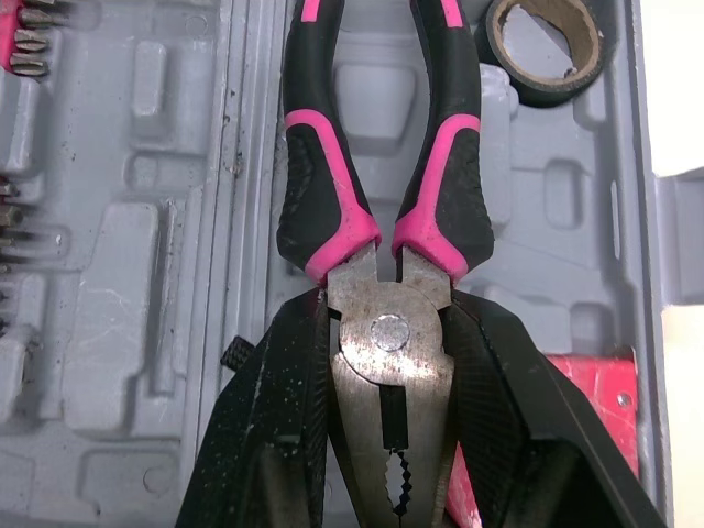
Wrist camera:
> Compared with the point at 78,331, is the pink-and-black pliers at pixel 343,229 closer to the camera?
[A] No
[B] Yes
B
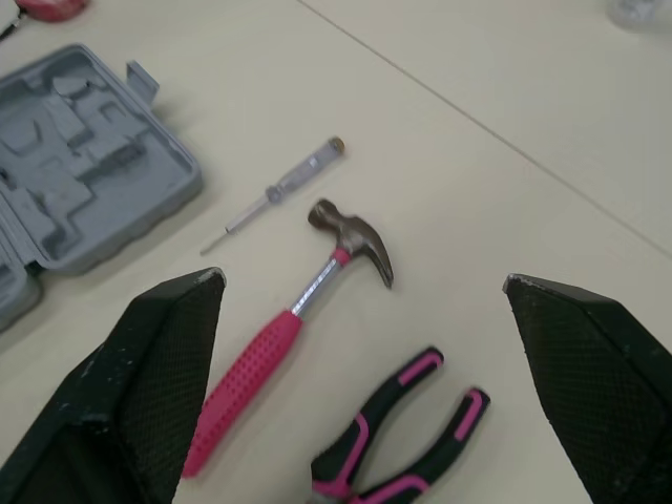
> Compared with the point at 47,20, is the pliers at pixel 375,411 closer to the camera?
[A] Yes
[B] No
A
